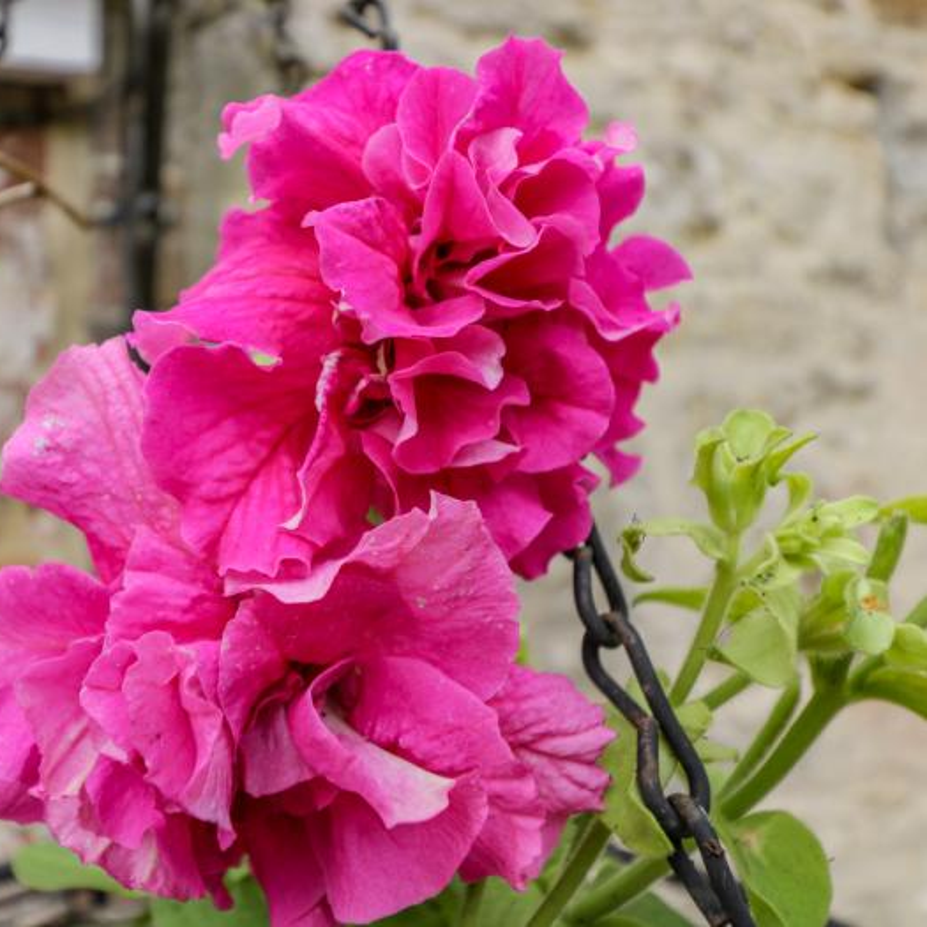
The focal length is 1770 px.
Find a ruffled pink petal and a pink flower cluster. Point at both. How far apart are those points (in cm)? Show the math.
Ruffled pink petal: pixel (0, 663), depth ~ 29.2 cm
Pink flower cluster: pixel (410, 315), depth ~ 28.2 cm
Difference across the image ~ 8.8 cm
Depth difference = 29.2 - 28.2 = 1.0 cm
Distance = sqrt(difference across the image**2 + depth difference**2) = sqrt(8.8**2 + 1.0**2) = 8.9 cm
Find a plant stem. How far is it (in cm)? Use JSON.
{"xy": [707, 627], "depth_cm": 30.9}
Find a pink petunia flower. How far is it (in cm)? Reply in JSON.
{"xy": [258, 689], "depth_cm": 27.0}
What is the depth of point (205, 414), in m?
0.281
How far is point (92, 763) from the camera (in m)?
0.273
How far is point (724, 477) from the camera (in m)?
0.301
